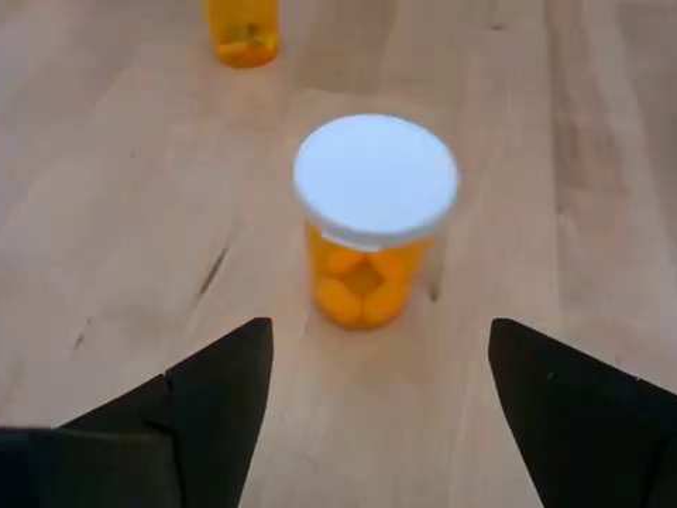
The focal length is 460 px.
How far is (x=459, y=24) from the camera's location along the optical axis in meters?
0.29

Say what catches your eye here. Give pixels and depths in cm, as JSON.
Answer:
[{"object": "upright orange pill bottle", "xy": [374, 212], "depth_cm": 11.3}]

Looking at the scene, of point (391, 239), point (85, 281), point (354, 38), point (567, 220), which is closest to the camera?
point (391, 239)

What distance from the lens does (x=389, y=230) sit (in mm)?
113

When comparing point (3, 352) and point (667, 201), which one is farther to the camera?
point (667, 201)

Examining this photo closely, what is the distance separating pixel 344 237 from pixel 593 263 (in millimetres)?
125

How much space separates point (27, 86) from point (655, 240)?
1.043 feet

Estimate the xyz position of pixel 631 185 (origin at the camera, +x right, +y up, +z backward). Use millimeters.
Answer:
(136, 32, -214)

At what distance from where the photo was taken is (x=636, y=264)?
18.9cm

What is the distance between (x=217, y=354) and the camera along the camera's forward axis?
83mm

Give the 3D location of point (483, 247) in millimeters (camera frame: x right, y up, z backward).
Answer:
(60, 3, -191)

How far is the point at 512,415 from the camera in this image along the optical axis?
0.308 feet

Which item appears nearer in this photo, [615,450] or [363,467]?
[615,450]

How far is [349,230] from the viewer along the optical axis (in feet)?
0.37

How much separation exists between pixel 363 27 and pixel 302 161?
0.20 meters

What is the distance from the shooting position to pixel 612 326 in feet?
0.57

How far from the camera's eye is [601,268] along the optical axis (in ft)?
0.61

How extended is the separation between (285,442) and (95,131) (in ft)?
0.58
